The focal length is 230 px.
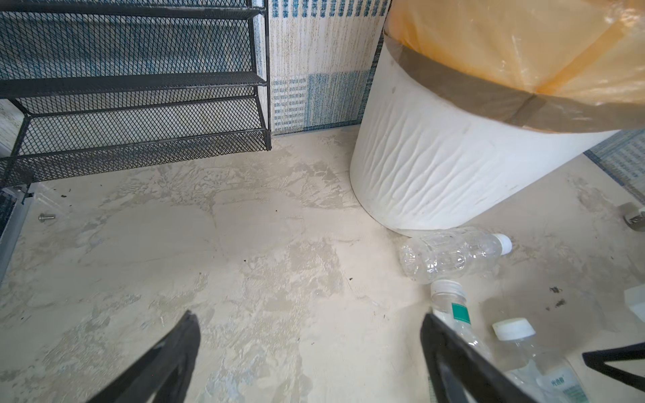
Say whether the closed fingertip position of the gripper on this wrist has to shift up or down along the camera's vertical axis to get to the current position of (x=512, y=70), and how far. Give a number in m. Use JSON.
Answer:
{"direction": "up", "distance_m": 0.130}

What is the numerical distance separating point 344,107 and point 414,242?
1.005 ft

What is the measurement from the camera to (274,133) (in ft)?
1.588

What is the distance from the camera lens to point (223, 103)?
0.390 metres

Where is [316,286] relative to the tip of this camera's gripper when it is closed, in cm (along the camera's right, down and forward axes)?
(1.0, 7.1, 22.5)

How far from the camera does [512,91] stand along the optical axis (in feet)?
0.533

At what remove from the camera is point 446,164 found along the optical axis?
0.236 metres

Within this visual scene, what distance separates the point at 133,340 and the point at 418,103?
1.305 feet

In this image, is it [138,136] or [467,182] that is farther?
[138,136]

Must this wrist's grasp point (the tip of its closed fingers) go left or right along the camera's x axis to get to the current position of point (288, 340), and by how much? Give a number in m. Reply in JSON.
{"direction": "left", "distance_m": 0.026}

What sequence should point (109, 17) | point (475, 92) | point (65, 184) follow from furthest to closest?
point (65, 184)
point (109, 17)
point (475, 92)

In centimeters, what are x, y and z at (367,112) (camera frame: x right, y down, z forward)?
(8.1, -10.8, 31.9)

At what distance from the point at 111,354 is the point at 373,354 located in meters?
0.307

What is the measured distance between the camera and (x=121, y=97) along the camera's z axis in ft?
1.117

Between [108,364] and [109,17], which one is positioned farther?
[109,17]

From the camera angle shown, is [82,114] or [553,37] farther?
[82,114]

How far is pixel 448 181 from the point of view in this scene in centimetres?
24.9

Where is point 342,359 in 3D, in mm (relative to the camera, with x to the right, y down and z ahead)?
(40, 189, 277)

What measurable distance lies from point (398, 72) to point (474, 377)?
0.232 metres

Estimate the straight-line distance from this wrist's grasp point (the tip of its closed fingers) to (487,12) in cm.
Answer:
20.6

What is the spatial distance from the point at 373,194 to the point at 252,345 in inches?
9.97

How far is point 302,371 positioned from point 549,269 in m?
0.422

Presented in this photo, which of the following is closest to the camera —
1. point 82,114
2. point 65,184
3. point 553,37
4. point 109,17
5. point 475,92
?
point 553,37

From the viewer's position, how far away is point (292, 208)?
38.1cm

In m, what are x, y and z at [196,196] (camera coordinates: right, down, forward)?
(-0.188, 0.003, 0.374)

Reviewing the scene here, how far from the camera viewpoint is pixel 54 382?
0.789 feet

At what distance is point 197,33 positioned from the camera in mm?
320
